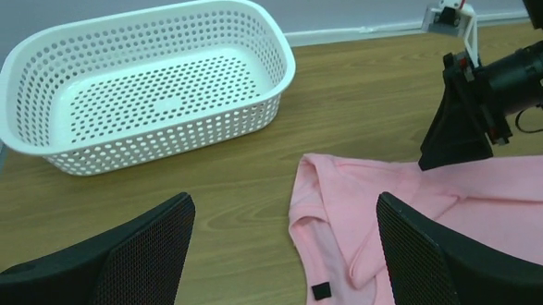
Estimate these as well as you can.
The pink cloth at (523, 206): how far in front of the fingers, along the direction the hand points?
15.5 cm.
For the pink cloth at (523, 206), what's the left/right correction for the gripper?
Right 29.2 cm.
